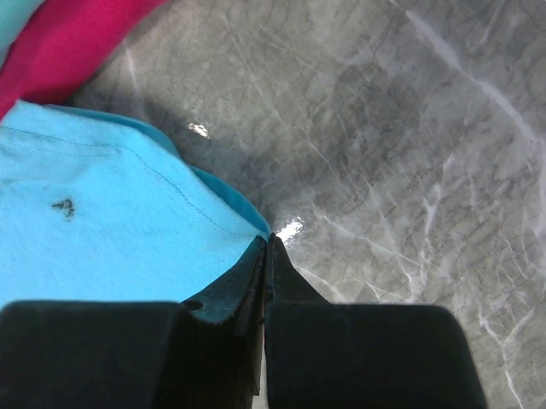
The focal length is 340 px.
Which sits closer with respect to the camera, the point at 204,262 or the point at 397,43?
the point at 397,43

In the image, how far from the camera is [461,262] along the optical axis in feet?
0.58

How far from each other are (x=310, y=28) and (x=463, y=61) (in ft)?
0.22

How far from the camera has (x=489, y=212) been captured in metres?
0.17

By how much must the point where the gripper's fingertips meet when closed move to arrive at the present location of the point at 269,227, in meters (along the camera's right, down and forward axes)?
(0.000, -0.006, 0.015)

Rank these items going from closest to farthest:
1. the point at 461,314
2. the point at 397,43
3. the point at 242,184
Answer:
the point at 397,43 → the point at 242,184 → the point at 461,314

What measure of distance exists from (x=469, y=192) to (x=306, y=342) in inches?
6.31

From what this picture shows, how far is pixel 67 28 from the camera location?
0.12m

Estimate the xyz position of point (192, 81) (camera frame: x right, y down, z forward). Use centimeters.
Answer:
(-3.9, -5.5, 15.0)

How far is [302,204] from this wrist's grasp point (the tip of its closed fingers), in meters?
0.03

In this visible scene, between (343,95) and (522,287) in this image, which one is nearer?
(343,95)

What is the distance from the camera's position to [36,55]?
122 millimetres

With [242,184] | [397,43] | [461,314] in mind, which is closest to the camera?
[397,43]

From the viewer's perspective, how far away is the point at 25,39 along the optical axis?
0.385 ft

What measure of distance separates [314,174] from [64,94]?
0.12 m

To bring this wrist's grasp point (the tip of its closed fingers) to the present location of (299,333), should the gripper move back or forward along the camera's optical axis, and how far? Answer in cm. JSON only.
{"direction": "back", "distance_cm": 11.7}

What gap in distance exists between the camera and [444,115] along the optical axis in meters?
0.15

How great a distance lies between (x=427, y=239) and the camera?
17.4 cm

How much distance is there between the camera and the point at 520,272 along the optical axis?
0.18 metres

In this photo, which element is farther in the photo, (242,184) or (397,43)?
(242,184)

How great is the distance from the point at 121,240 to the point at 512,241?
0.20 meters

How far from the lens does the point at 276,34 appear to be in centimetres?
14.1

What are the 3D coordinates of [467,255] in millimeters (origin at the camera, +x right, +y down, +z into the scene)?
(99, 28, 176)

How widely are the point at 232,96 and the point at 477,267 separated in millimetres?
155

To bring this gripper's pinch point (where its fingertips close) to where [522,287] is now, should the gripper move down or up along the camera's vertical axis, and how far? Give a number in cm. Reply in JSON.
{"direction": "down", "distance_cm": 2.8}

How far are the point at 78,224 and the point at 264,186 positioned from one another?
0.10m

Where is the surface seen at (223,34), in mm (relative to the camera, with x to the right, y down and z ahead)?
(-24, -72, 142)
